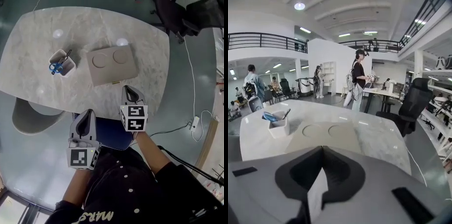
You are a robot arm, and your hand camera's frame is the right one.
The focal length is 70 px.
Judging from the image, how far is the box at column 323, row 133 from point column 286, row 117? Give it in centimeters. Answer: About 21.1 cm.
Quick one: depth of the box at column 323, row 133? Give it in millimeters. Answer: About 271 mm.
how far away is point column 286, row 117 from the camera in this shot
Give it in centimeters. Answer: About 30.1 cm.
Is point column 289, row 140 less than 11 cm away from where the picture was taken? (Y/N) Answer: N.
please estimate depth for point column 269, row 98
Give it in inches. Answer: About 73.9 in.
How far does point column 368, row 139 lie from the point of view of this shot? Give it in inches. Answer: About 12.7 in.
